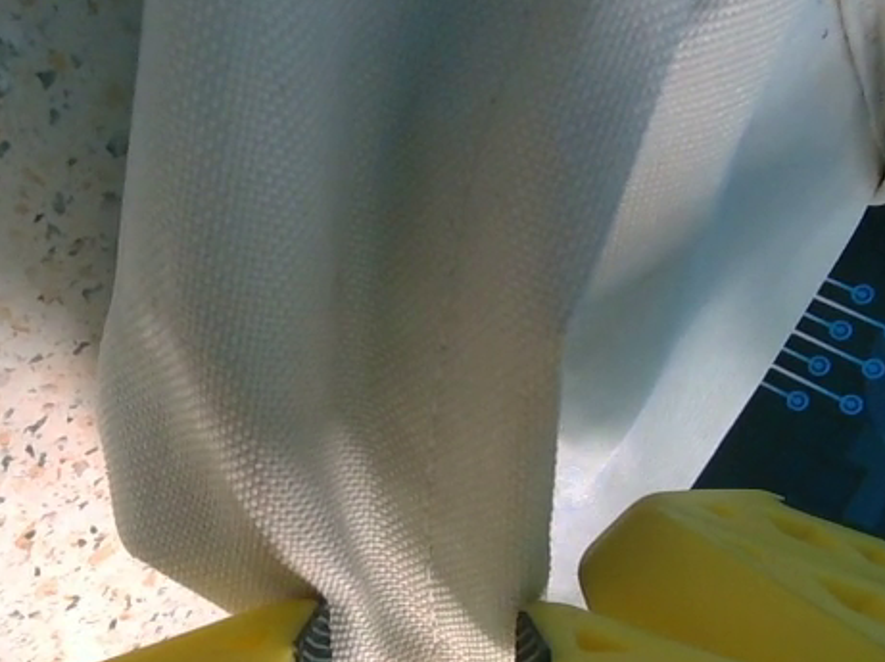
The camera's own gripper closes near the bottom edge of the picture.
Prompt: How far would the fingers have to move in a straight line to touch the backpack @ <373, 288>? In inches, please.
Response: 1.7

